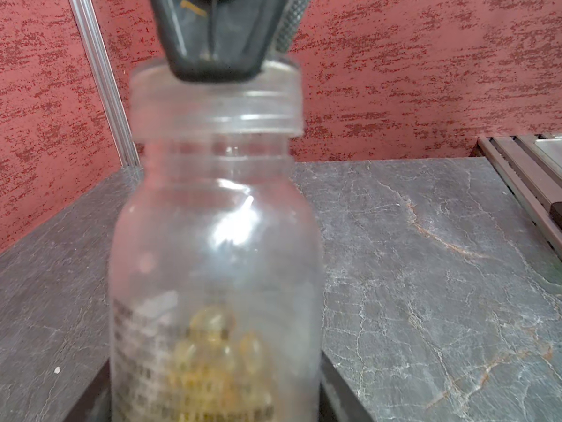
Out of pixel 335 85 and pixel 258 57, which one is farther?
pixel 335 85

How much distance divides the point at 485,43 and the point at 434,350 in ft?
1.496

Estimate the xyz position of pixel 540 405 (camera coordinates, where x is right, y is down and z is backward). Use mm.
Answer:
(159, 113, -250)

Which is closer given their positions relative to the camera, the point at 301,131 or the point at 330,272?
the point at 301,131

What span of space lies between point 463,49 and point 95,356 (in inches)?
24.91

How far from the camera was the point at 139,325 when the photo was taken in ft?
0.193

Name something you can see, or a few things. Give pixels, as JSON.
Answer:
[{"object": "pills", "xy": [217, 344]}]

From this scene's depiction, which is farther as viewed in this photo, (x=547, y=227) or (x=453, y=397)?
(x=547, y=227)

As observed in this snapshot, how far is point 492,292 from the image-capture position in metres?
0.329

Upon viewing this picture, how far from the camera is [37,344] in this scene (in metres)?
0.297

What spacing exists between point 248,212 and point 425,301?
0.301 m

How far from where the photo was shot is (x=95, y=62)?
2.064ft

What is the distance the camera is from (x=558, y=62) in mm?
532

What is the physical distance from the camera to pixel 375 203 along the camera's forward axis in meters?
0.464

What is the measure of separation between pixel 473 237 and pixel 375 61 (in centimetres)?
31.8

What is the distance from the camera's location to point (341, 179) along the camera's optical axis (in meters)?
0.533

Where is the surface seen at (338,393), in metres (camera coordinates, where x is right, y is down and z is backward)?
(0.012, 0.040, -0.082)

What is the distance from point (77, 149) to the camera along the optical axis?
23.90 inches
